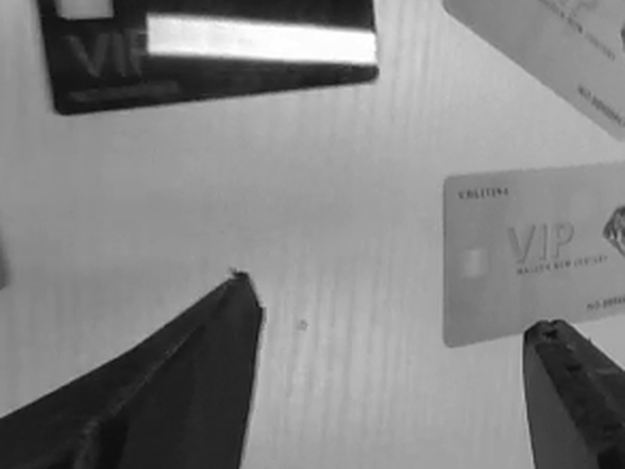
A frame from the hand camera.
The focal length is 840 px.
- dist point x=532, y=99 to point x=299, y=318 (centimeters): 9.9
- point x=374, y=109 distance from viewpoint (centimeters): 23.4
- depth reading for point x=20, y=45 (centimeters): 19.7
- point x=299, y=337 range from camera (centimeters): 23.7
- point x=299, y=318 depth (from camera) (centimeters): 23.6
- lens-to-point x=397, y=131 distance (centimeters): 23.8
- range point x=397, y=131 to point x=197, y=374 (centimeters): 13.7
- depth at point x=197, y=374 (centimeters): 11.7
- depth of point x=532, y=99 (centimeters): 25.5
